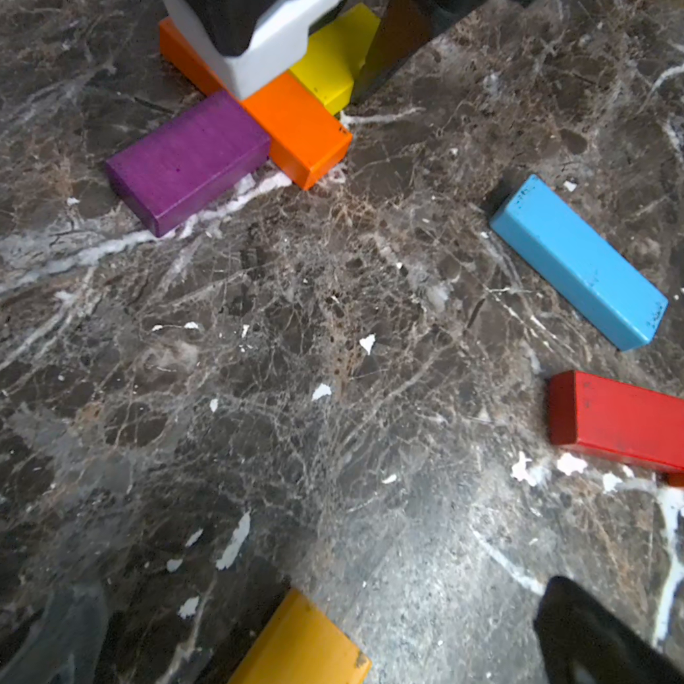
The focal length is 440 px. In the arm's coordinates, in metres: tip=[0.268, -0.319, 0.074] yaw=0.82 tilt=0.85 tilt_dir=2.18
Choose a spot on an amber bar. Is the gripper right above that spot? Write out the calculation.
Amber bar: at (278, 675)
Where the gripper would land: (271, 569)
Gap right in the image ≈ 0.000 m
Gap up in the image ≈ -0.025 m
Image right, in the arm's axes = (cos(yaw), sin(yaw)) = (cos(0.82), sin(0.82)) = (0.682, 0.731)
Image up, in the arm's axes = (-sin(yaw), cos(yaw)) = (-0.731, 0.682)
Move = gap right · image right + gap up · image up = 0.000 · (0.682, 0.731) + (-0.025) · (-0.731, 0.682) = (0.018, -0.017) m
Target = tip + move = (0.268, -0.319) + (0.018, -0.017) = (0.286, -0.336) m
Length of the move = √(0.018² + (-0.017)²) = 0.025 m
Lined up (within 0.02 m)? 0.025 ≥ 0.02, so no
